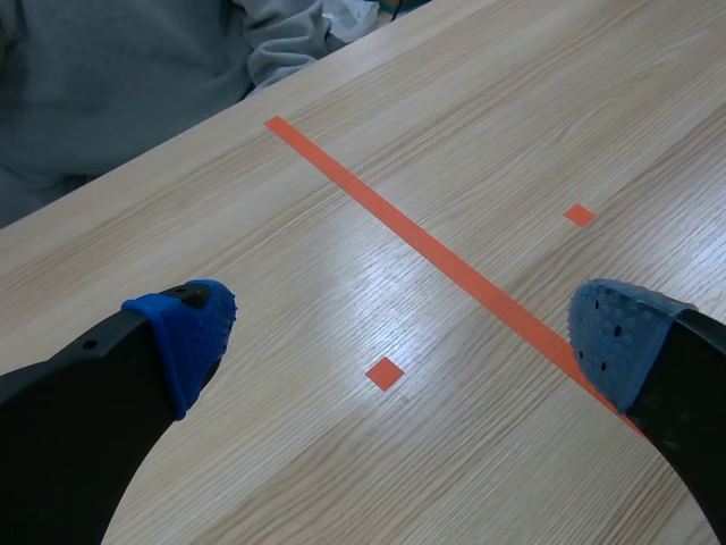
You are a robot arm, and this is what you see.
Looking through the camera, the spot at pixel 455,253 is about 360 mm away.
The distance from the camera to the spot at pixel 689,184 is 367 mm.
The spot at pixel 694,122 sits 404 mm from the camera.
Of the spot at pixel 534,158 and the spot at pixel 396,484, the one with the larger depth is the spot at pixel 534,158.
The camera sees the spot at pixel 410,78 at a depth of 495 mm.
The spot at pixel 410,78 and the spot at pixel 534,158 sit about 178 mm from each other.
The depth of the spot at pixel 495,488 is 264 mm.
